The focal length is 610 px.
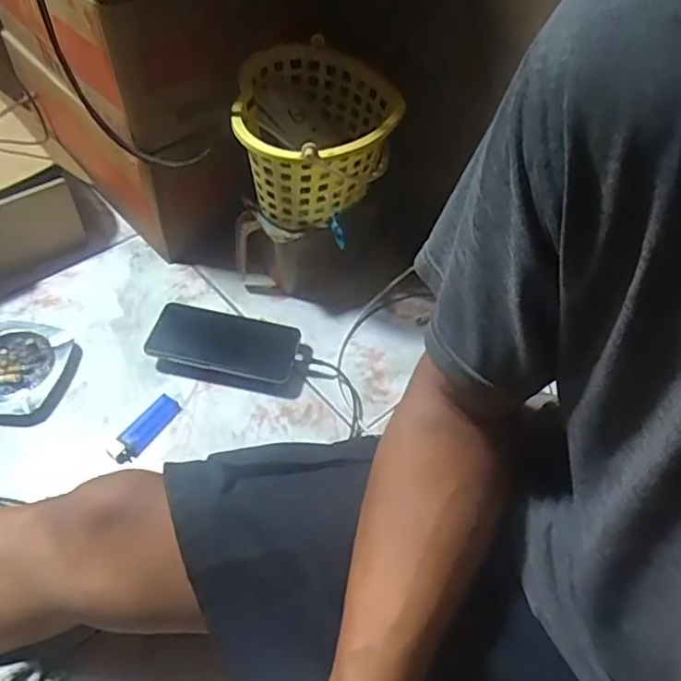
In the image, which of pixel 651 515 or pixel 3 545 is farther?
pixel 3 545

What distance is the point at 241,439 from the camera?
24.50 inches

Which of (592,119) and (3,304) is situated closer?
(592,119)

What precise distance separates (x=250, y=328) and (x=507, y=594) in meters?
0.380

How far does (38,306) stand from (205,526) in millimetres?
410

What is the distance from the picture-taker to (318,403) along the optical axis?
2.112 feet

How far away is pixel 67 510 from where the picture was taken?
0.445 metres

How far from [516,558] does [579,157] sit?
289 mm

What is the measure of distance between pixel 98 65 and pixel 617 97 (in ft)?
2.045

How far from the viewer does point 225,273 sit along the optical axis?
769 millimetres

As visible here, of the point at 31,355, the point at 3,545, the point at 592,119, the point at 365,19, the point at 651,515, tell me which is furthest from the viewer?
the point at 365,19

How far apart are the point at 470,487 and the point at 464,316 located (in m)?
0.115

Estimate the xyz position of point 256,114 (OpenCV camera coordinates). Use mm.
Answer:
(-83, -225, 614)

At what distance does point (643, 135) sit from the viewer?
212 millimetres

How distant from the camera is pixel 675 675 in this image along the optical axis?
318 millimetres

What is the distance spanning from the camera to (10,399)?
0.621 m

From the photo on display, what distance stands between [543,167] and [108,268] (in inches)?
24.60

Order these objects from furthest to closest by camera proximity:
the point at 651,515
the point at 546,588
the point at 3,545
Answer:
1. the point at 3,545
2. the point at 546,588
3. the point at 651,515

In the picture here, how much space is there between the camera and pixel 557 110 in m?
0.228

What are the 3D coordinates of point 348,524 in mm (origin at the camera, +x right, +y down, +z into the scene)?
(6, 131, 438)

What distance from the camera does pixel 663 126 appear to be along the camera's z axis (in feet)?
0.681

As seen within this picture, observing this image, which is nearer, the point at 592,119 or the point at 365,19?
the point at 592,119

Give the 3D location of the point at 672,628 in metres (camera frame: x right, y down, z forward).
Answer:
(0.169, 0.147, 0.314)
